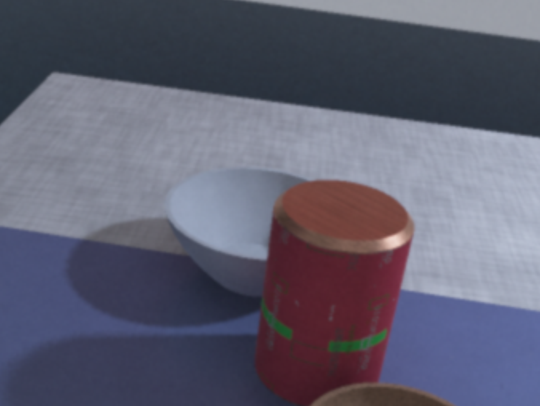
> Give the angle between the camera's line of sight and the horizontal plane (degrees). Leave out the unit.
27
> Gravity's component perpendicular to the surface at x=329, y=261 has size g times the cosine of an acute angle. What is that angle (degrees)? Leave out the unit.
90
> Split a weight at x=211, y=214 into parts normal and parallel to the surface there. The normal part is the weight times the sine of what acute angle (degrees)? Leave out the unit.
37
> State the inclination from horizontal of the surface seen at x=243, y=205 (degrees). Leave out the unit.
55
